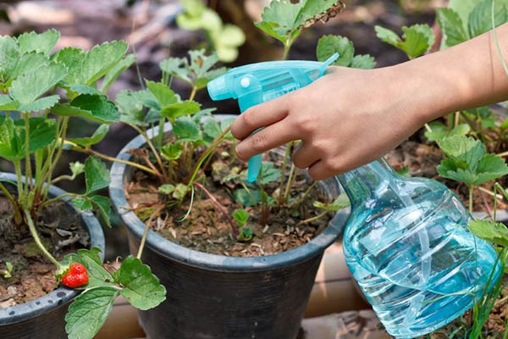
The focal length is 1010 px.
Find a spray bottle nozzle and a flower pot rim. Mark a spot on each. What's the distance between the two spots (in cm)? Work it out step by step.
Spray bottle nozzle: at (265, 87), depth ≈ 90.9 cm
Flower pot rim: at (206, 257), depth ≈ 97.5 cm
Gap in the image plane ≈ 16.7 cm
Depth gap = 97.5 - 90.9 = 6.6 cm
Total distance = √(gap in the image plane² + depth gap²) = √(16.7² + 6.6²) = 18.0 cm
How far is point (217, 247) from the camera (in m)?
1.03
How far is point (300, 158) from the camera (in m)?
0.88
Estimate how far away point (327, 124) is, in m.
0.85
